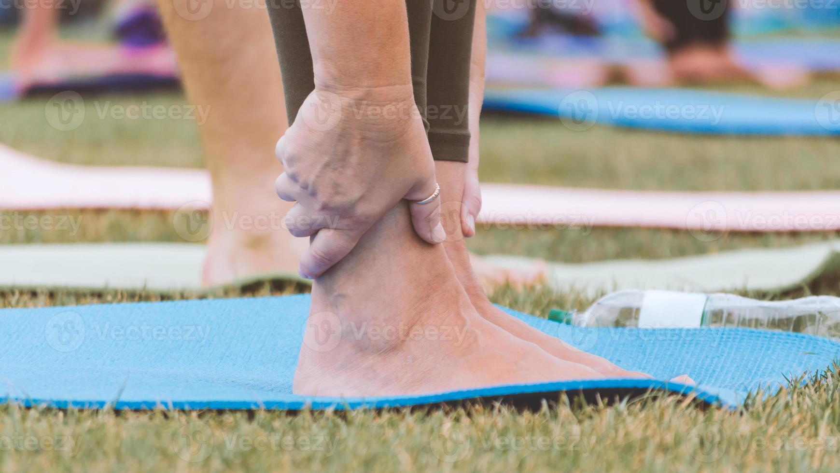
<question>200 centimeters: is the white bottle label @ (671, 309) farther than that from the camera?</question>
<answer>no</answer>
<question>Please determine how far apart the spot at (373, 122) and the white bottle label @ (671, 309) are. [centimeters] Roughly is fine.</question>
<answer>Estimated: 37 centimeters.</answer>
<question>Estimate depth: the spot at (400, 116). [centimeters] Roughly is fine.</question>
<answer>74 centimeters, roughly.</answer>
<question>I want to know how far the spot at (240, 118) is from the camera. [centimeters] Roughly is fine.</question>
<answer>It's about 118 centimeters away.</answer>
